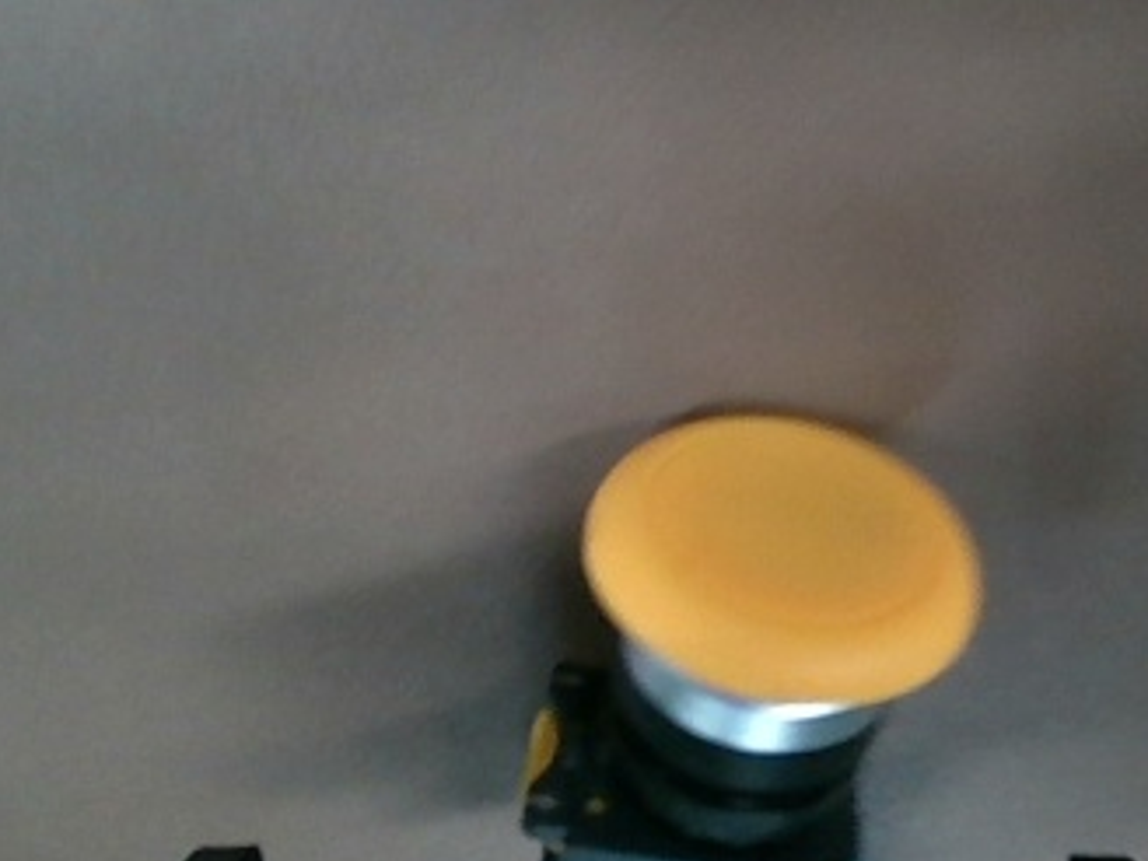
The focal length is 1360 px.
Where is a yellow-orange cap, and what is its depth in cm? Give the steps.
Pixel: (775, 554)
Edge pixels: (586, 560), (974, 560)
Size in the image = 974 - 586 = 388 px
Actual size ≈ 3.8 cm
Depth = focal length · actual size / size in the image = 1360 · 3.8 / 388 = 13.3 cm
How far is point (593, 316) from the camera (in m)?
0.140
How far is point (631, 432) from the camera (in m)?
0.146
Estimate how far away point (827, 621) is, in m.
0.127
